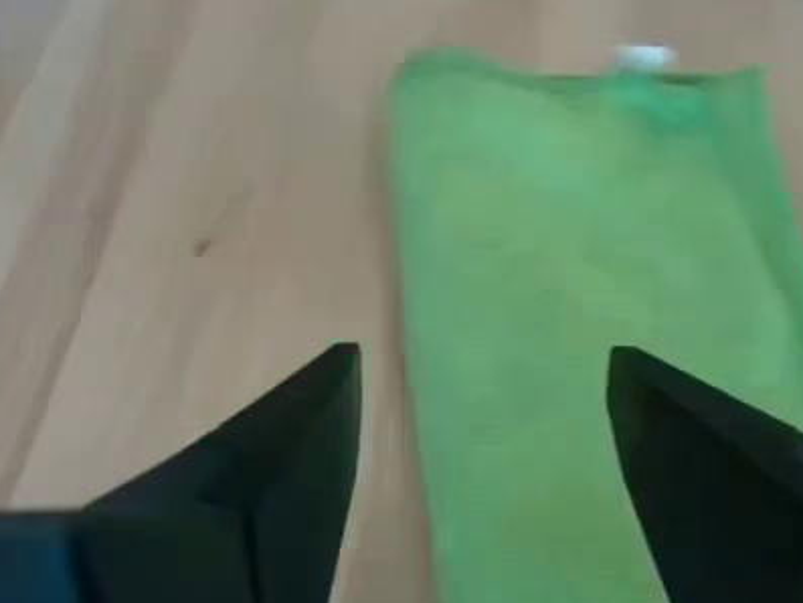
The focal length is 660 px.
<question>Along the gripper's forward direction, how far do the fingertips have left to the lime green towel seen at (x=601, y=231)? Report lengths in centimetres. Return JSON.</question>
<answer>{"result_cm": 13.8}</answer>
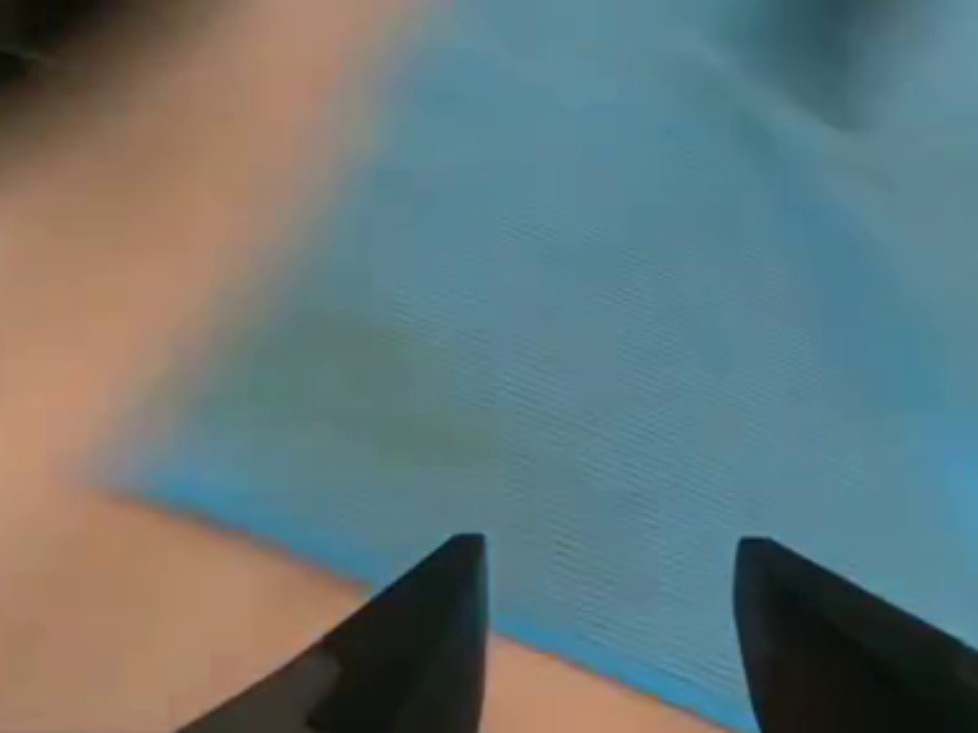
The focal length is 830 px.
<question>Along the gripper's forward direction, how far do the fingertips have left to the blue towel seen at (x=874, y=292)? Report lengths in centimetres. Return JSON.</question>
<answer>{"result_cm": 12.7}</answer>
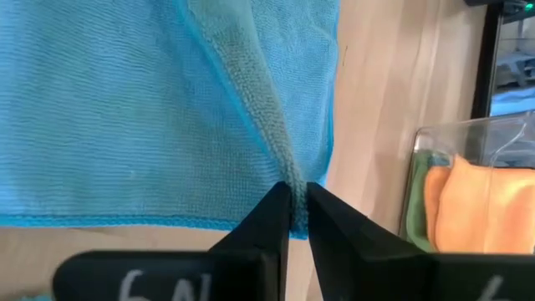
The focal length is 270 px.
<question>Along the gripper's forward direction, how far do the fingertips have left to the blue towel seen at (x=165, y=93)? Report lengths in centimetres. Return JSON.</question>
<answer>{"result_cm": 6.7}</answer>
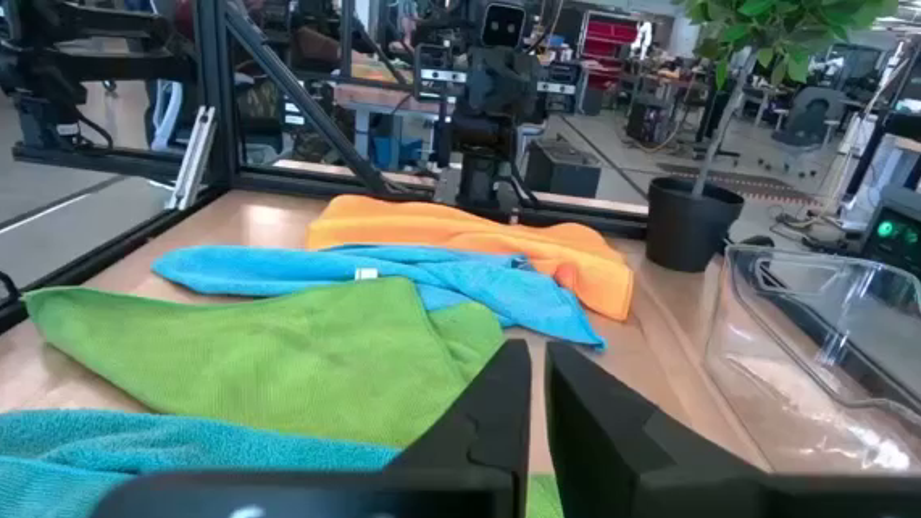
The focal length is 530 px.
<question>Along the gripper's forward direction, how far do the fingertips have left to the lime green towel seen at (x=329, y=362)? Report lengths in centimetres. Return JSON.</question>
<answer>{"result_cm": 26.8}</answer>
